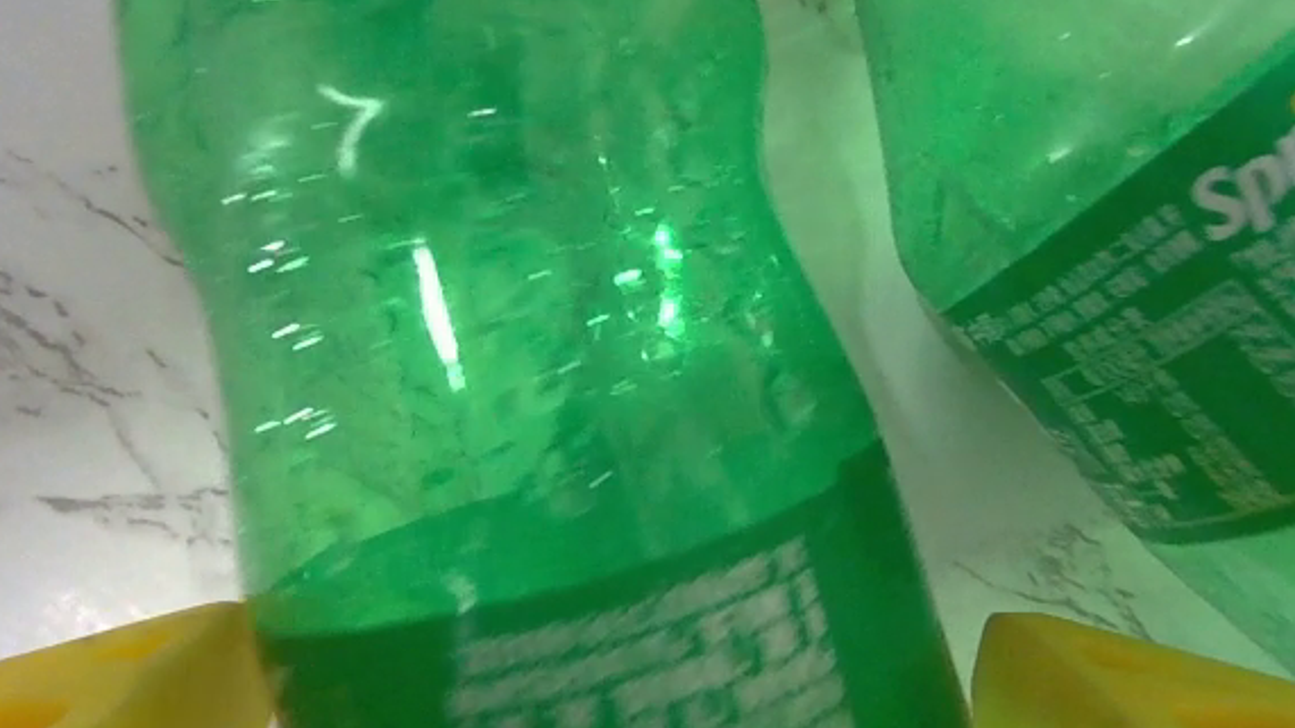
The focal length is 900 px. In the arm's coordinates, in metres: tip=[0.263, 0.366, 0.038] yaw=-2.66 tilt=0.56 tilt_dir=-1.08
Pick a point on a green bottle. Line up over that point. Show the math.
Green bottle: pixel (581, 574)
Going straight down, the gripper lands at: (624, 655)
Error right in the image ≈ -0.003 m
Error up in the image ≈ 0.012 m
Image right, in the arm's axes = (cos(yaw), sin(yaw)) = (cos(-2.66), sin(-2.66)) = (-0.886, -0.463)
Image up, in the arm's axes = (-sin(yaw), cos(yaw)) = (0.463, -0.886)
Move = error right × image right + error up × image up = -0.003 × (-0.886, -0.463) + 0.012 × (0.463, -0.886) = (0.008, -0.009) m
New position = tip + move = (0.263, 0.366) + (0.008, -0.009) = (0.271, 0.357) m
Distance to move = √(0.008² + (-0.009)²) = 0.012 m
Lined up before moving (within 0.02 m)? 0.012 < 0.02, so yes
